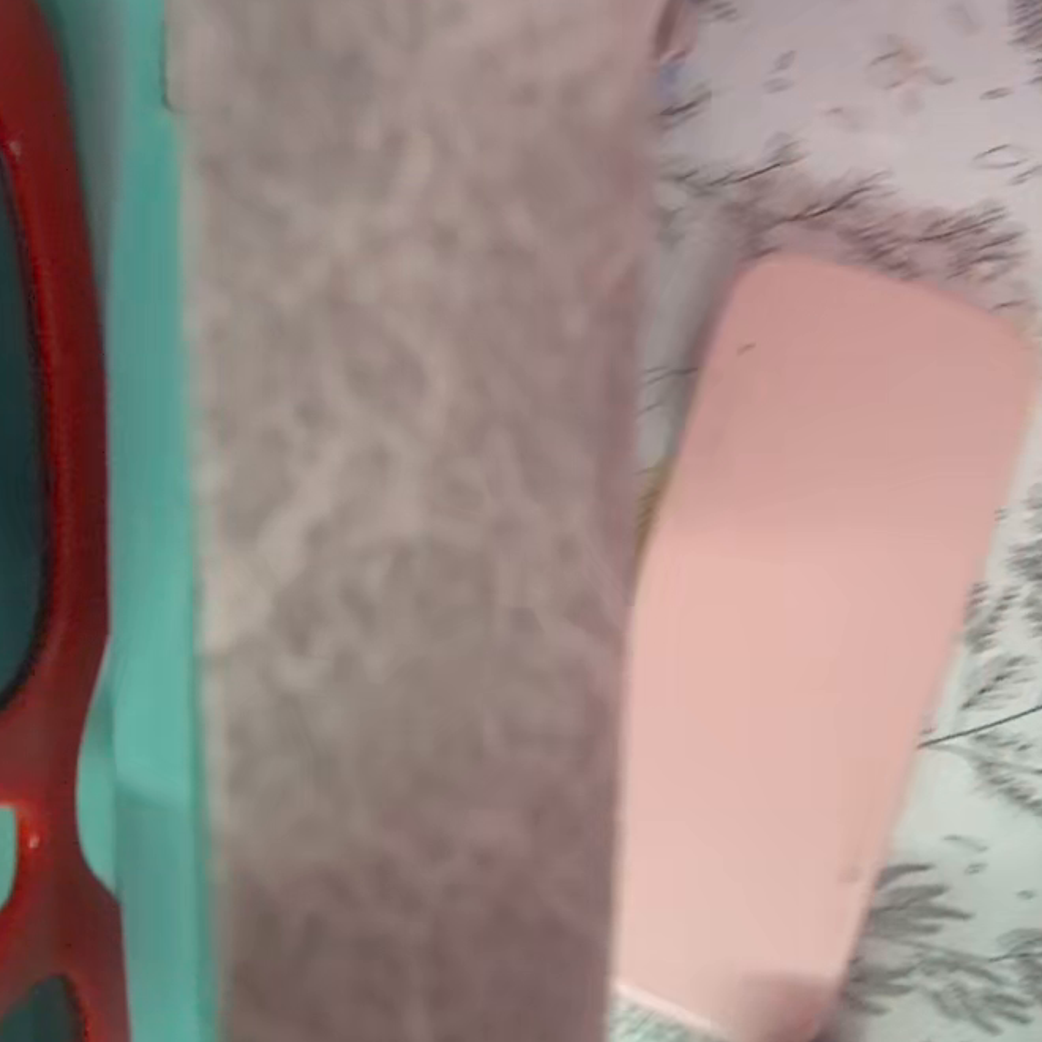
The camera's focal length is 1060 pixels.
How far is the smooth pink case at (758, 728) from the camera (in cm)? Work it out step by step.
Physical size ≈ 16.8 cm
Endpoints: (668, 1014), (901, 282)
Size in the image = √((901 − 668)² + (1014 − 282)²) = 768 px
Depth = focal length × physical size ÷ size in the image = 1060 × 16.8 ÷ 768 = 23.2 cm
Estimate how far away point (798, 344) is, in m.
0.241
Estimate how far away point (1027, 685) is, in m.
0.262
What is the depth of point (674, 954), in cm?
25.0
